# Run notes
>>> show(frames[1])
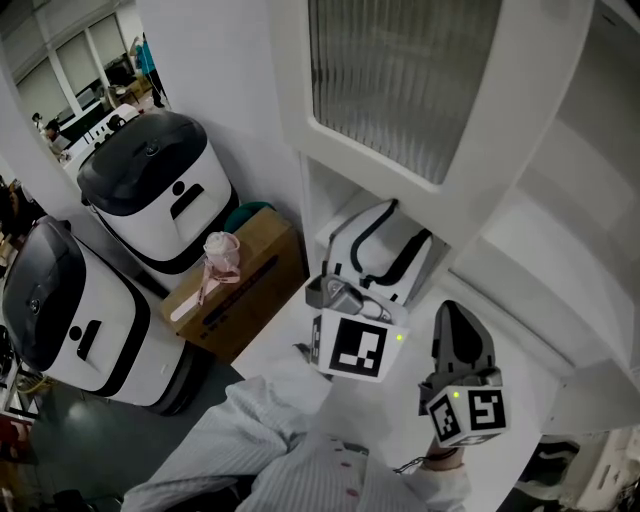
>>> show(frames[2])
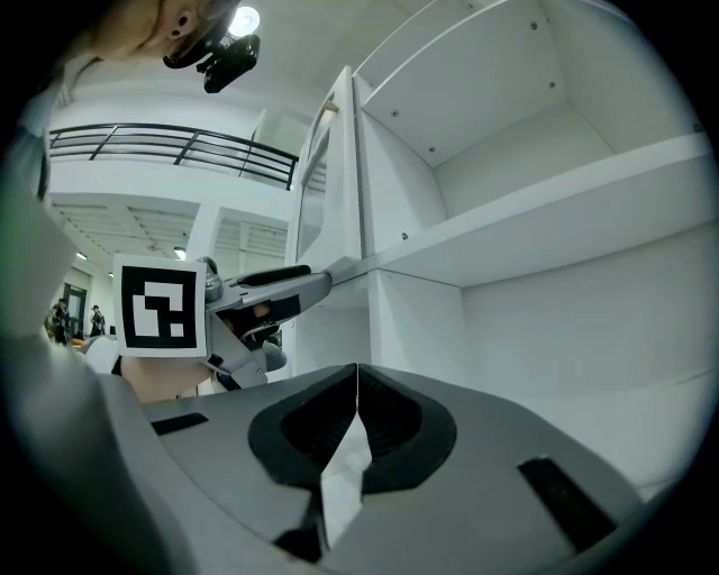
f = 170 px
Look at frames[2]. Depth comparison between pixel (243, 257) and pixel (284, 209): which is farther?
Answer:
pixel (243, 257)
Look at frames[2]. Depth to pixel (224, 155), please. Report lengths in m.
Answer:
1.561
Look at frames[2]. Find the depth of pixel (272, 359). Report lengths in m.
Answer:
0.812
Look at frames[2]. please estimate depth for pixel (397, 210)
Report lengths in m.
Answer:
0.212
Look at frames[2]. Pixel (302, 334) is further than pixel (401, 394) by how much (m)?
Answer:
0.300
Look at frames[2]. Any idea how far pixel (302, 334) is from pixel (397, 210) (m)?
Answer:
0.315
